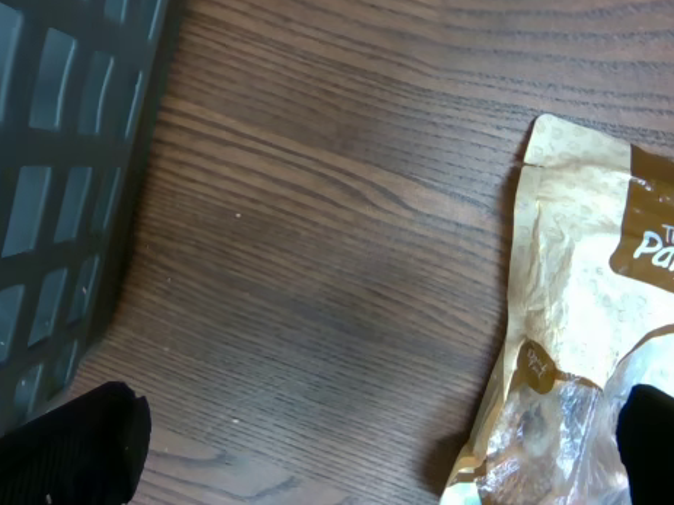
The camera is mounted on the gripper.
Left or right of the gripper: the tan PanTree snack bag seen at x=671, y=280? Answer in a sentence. With respect to the fingers, the tan PanTree snack bag seen at x=671, y=280 is located on the right.
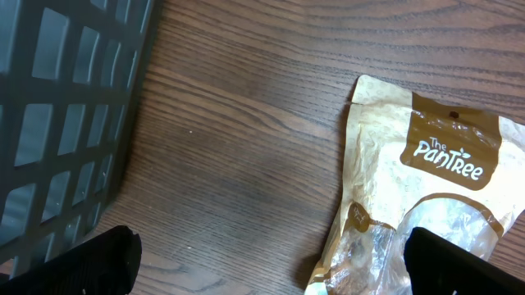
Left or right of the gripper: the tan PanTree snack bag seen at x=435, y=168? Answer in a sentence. With respect to the fingers, the tan PanTree snack bag seen at x=435, y=168 is located on the right.
